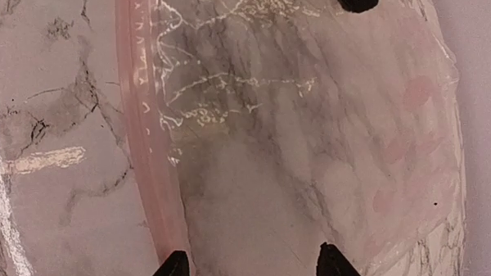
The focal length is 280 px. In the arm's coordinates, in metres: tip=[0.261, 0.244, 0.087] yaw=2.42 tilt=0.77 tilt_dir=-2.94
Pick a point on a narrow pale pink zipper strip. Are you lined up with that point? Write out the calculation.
Narrow pale pink zipper strip: pixel (144, 132)
Going straight down, the gripper lands at: (183, 222)
Offset right in the image ~ -0.023 m
Offset up in the image ~ 0.054 m
Image right, in the arm's axes = (cos(yaw), sin(yaw)) = (cos(2.42), sin(2.42)) = (-0.751, 0.661)
Image up, in the arm's axes = (-sin(yaw), cos(yaw)) = (-0.661, -0.751)
Move = offset right * image right + offset up * image up = -0.023 * (-0.751, 0.661) + 0.054 * (-0.661, -0.751) = (-0.018, -0.056) m
New position = tip + move = (0.261, 0.244) + (-0.018, -0.056) = (0.243, 0.188) m
Length of the move = sqrt((-0.018)**2 + (-0.056)**2) = 0.059 m
Lined up (within 0.02 m)? 0.059 >= 0.02, so no
